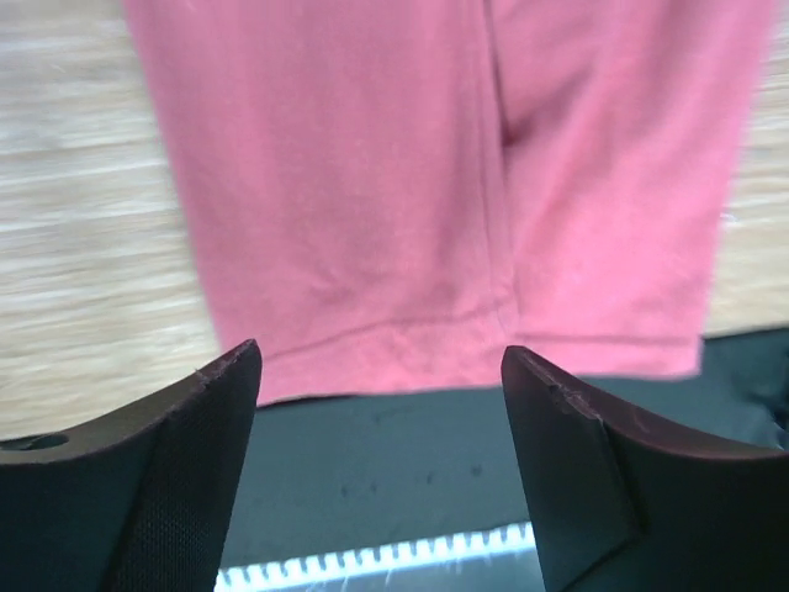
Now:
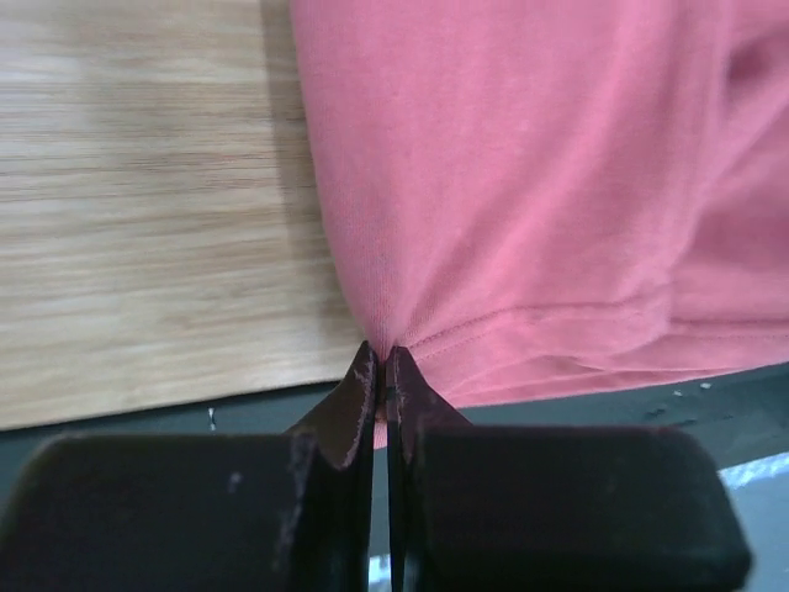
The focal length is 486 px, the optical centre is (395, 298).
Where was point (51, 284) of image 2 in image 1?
[67, 339]
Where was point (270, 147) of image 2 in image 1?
[183, 246]
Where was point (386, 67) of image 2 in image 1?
[242, 189]
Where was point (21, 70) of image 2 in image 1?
[40, 221]
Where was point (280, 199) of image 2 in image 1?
[196, 277]
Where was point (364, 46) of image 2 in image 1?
[224, 179]
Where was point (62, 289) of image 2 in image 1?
[74, 341]
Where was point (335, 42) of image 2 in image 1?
[206, 180]
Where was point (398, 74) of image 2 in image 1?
[251, 192]
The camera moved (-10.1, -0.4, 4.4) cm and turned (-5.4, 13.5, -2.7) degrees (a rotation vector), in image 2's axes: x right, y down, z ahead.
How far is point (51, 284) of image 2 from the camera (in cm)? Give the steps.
In image 1: (67, 339)
Lens distortion: small
Without the rotation = (67, 339) rotated by (5.4, -13.5, 2.7) degrees = (-135, 275)
Disparity in x = -135 - 51 = -186 px
Pixels from centre = -135 - 395 = -530 px
Depth = (focal length * move right - pixels from centre * move ahead) / disparity = (486 * (-10.1) - (-530) * 4.4) / (-186) = (-4908.6 - (-2332)) / (-186) = -2576.6 / (-186) = 13.9 cm
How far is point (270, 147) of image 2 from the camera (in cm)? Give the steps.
In image 1: (183, 246)
Lens distortion: small
Without the rotation = (183, 246) rotated by (5.4, -13.5, 2.7) degrees = (27, 173)
Disparity in x = 27 - 270 = -243 px
Pixels from centre = 27 - 395 = -368 px
Depth = (focal length * move right - pixels from centre * move ahead) / disparity = (486 * (-10.1) - (-368) * 4.4) / (-243) = (-4908.6 - (-1619.2)) / (-243) = -3289.4 / (-243) = 13.5 cm
